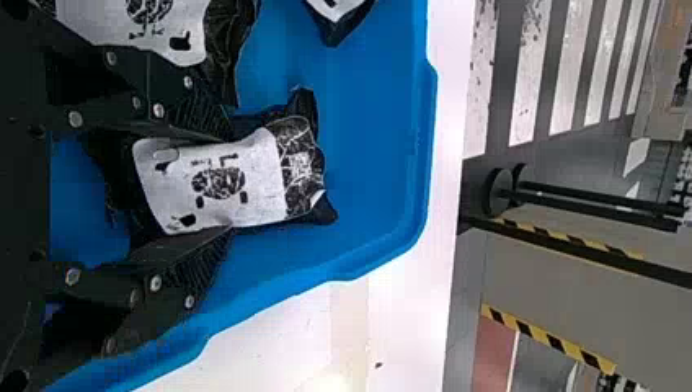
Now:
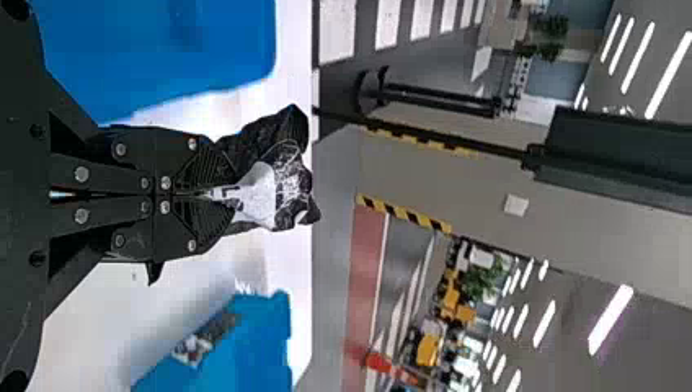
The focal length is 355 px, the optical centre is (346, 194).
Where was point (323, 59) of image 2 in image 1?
hidden
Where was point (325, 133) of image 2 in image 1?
hidden
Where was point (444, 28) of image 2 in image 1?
[589, 120]
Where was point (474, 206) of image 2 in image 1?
[651, 344]
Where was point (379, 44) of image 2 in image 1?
[514, 141]
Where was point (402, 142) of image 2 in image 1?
[542, 250]
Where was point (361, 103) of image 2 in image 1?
[492, 205]
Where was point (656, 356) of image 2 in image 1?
out of view
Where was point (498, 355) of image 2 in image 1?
out of view
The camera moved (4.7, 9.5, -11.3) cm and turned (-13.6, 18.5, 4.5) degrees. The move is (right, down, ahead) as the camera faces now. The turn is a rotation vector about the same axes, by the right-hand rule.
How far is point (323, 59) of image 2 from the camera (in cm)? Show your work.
Match in image 1: hidden, so can't triangulate
Depth by eye ≈ 194.5 cm
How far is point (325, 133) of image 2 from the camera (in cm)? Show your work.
Match in image 1: hidden, so can't triangulate
Depth by eye ≈ 219.0 cm
